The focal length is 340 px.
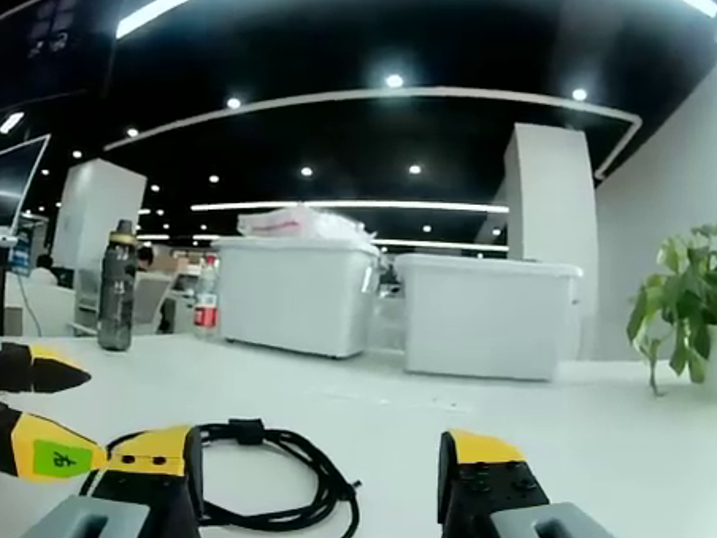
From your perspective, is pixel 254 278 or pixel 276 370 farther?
pixel 254 278

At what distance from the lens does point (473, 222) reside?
5217 mm

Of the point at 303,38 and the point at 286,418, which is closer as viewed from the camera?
the point at 286,418

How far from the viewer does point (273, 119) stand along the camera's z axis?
3.592 metres

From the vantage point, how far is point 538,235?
2524mm

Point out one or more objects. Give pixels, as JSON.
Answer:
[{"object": "monitor", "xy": [7, 184]}, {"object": "cable", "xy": [276, 486]}]

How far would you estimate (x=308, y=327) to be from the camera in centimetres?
77.0

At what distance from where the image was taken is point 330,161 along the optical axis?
4403 millimetres

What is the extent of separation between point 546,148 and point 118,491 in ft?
10.891

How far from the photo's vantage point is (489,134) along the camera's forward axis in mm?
3420

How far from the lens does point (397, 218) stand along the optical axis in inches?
207.29

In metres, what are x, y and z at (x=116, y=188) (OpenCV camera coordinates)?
(-3.515, -1.215, 3.900)

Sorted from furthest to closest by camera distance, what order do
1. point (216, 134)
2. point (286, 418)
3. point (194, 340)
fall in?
point (216, 134) > point (194, 340) > point (286, 418)

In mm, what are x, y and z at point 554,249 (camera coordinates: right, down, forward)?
(1648, -160, 2478)

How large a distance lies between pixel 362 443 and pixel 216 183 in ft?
17.929

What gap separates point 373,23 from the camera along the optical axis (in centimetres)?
212.6

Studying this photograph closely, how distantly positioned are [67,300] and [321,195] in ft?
13.621

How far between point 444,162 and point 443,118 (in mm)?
915
